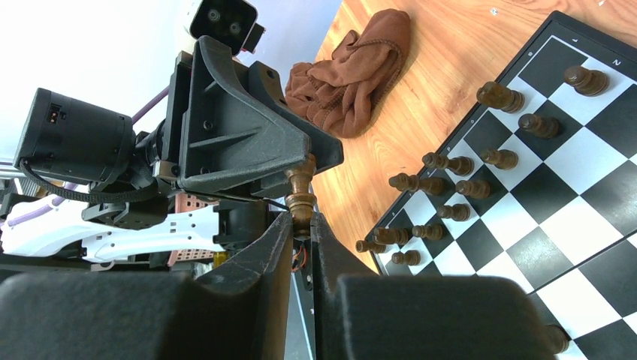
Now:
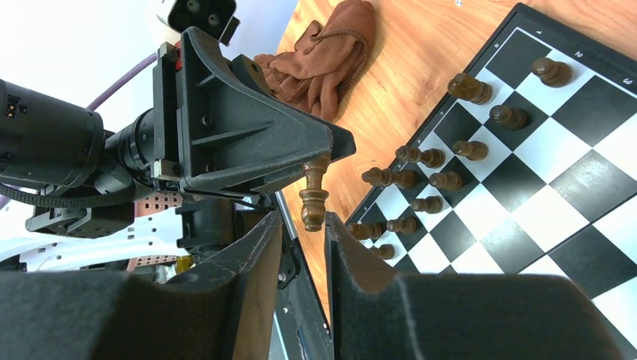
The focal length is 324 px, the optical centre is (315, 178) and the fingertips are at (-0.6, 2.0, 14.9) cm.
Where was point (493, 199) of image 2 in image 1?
[522, 209]
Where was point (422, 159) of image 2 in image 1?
[449, 166]
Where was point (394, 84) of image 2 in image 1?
[427, 92]
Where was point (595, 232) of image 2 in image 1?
[629, 246]
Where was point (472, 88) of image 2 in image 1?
[501, 97]
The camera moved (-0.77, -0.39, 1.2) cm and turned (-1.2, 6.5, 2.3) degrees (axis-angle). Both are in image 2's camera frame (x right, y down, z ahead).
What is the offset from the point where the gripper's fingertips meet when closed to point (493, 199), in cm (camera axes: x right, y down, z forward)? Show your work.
In image 1: (522, 209)
Lens distortion: small
Without the rotation = (522, 209) rotated by (1.2, -6.5, -2.3) degrees = (474, 193)
Disparity in x = 474 - 493 = -19 px
Pixels from centre = 474 - 315 = 159 px
Depth = (focal length × move right - pixels from centre × move ahead) / disparity = (324 × (-0.77) - 159 × 1.2) / (-19) = (-249.48 - 190.8) / (-19) = -440.28 / (-19) = 23.2 cm
Right of the camera ≈ 12.9 cm
Down from the camera ≈ 1.6 cm
From the fingertips = (right, down, depth) - fingertips = (12.9, 1.6, 23.2) - (-0.6, 2.0, 14.9) = (13.5, -0.4, 8.3) cm
Would the fingertips close on that exact spot? no
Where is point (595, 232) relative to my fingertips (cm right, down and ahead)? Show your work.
In image 1: (629, 246)
Lens distortion: small
Without the rotation = (629, 246) rotated by (1.2, -6.5, -2.3) degrees = (566, 222)
Disparity in x = 566 - 595 = -29 px
Pixels from centre = 566 - 315 = 251 px
Depth = (focal length × move right - pixels from centre × move ahead) / disparity = (324 × (-0.77) - 251 × 1.2) / (-29) = (-249.48 - 301.2) / (-29) = -550.68 / (-29) = 19.0 cm
Right of the camera ≈ 16.6 cm
Down from the camera ≈ 3.2 cm
From the fingertips = (right, down, depth) - fingertips = (16.6, 3.2, 19.0) - (-0.6, 2.0, 14.9) = (17.2, 1.2, 4.1) cm
Would the fingertips close on that exact spot? no
